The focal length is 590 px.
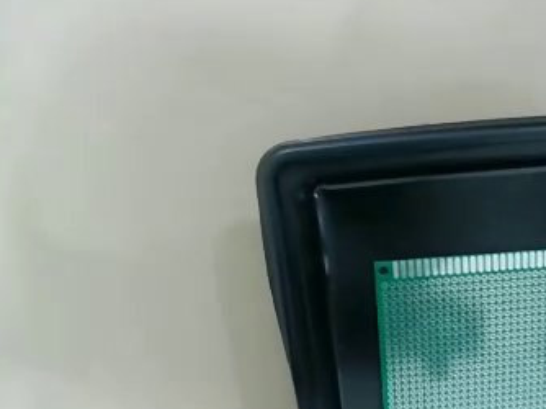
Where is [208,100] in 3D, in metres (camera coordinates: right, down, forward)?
(-0.020, -0.033, 0.183)

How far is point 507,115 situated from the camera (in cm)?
17.4

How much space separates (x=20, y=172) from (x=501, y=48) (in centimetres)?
16.2

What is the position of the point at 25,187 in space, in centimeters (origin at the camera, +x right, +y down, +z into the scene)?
(-8.5, -0.8, 19.2)

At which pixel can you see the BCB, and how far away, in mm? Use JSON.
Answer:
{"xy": [491, 377], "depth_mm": 181}

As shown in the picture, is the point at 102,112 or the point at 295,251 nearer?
the point at 295,251

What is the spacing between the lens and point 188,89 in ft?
0.601

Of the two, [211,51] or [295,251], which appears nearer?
[295,251]

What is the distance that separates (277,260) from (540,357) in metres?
0.097

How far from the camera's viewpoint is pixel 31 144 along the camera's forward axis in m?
0.190

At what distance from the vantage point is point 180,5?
181 millimetres

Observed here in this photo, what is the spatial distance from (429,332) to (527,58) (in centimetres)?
9.4

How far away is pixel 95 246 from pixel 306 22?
0.324ft

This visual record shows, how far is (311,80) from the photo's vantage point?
0.179 meters

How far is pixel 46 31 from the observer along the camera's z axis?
0.186 m

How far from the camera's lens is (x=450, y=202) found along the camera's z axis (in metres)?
0.176

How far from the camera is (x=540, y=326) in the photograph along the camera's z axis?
0.582ft
